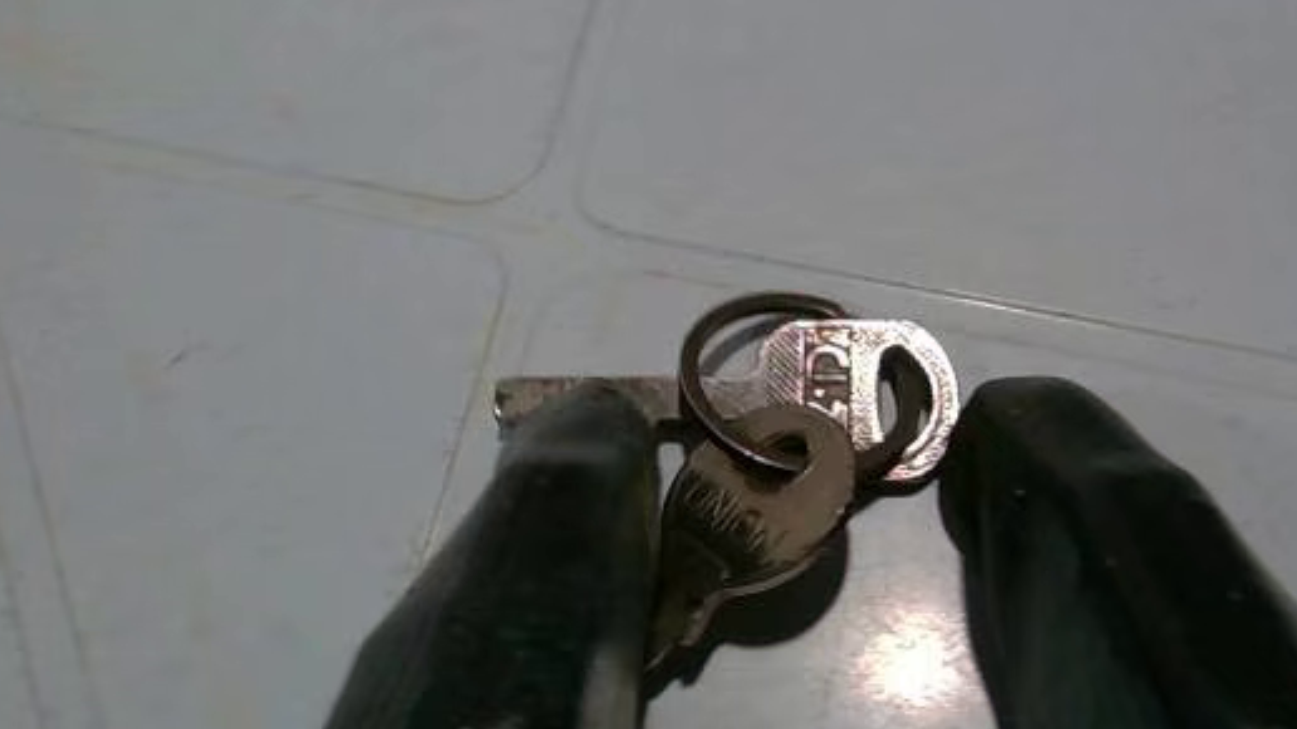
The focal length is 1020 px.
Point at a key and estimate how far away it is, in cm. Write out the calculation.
Location: (742, 531)
Edge pixels: (686, 460), (773, 586)
Size in the image = √((773 - 686)² + (586 - 460)²) = 153 px
Actual size ≈ 1.5 cm
Distance from the camera = focal length × actual size / size in the image = 1020 × 1.5 / 153 = 10.0 cm
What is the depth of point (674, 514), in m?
0.101
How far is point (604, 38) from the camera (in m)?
0.149
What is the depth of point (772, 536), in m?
0.100
